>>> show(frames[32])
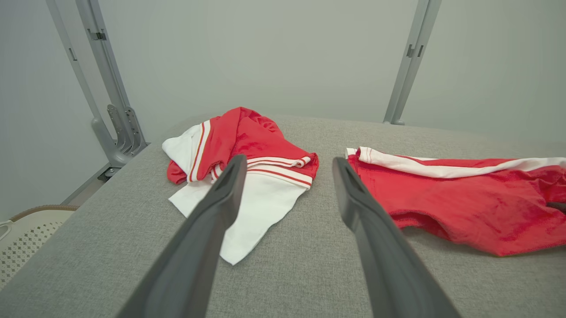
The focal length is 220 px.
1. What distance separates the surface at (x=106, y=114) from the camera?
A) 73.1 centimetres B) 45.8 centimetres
A) 73.1 centimetres
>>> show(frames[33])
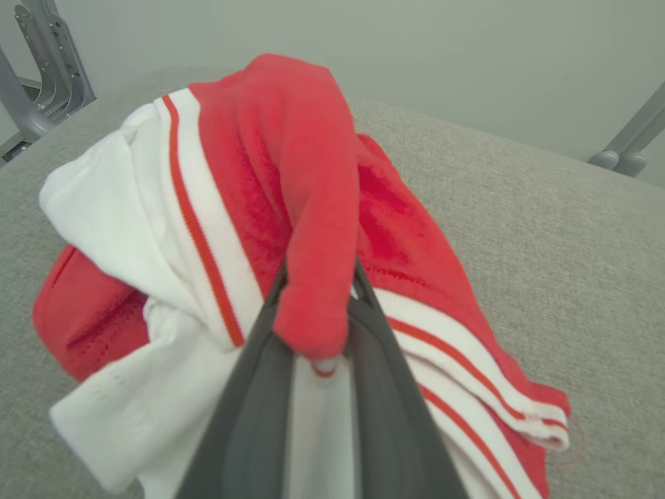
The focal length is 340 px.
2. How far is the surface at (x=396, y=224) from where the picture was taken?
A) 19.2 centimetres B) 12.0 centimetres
B) 12.0 centimetres
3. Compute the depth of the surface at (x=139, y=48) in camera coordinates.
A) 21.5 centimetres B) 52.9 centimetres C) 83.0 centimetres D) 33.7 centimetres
B) 52.9 centimetres
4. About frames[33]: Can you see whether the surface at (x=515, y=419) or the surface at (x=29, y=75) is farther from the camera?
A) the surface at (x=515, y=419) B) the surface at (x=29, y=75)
B) the surface at (x=29, y=75)
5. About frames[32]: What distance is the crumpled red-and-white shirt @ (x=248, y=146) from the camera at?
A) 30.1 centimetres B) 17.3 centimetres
A) 30.1 centimetres
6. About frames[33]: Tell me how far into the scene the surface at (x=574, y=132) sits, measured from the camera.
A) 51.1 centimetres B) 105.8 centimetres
A) 51.1 centimetres
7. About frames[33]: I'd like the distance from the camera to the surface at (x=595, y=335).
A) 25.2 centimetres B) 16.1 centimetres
B) 16.1 centimetres
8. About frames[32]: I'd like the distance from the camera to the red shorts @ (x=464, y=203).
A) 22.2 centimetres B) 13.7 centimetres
A) 22.2 centimetres
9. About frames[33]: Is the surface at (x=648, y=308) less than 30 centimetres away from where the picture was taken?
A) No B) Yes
B) Yes
